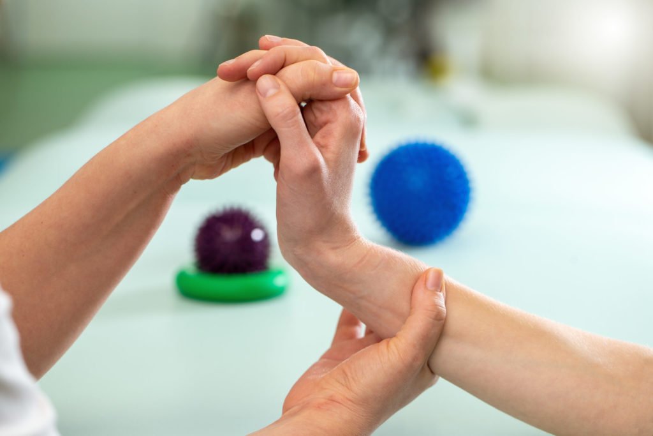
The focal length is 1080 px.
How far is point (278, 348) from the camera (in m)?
1.256
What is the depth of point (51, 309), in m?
1.094
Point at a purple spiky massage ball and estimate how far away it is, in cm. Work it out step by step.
Location: (232, 243)
Edge pixels: (195, 243), (269, 243)
Span in the image = 269 - 195 = 74 px
Physical span ~ 9.8 cm
Distance = focal length * physical span / span in the image = 1080 * 9.8 / 74 = 143.0 cm
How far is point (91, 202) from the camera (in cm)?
112.0
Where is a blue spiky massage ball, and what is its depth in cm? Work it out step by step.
Location: (419, 193)
Edge pixels: (417, 142), (423, 244)
Span in the image = sqrt((423 - 417)**2 + (244 - 142)**2) = 102 px
Physical span ~ 15.3 cm
Distance = focal length * physical span / span in the image = 1080 * 15.3 / 102 = 162.0 cm
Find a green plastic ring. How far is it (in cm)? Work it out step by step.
Location: (230, 284)
Edge pixels: (177, 284), (287, 284)
Span in the image = 287 - 177 = 110 px
Physical span ~ 14.4 cm
Distance = focal length * physical span / span in the image = 1080 * 14.4 / 110 = 141.4 cm
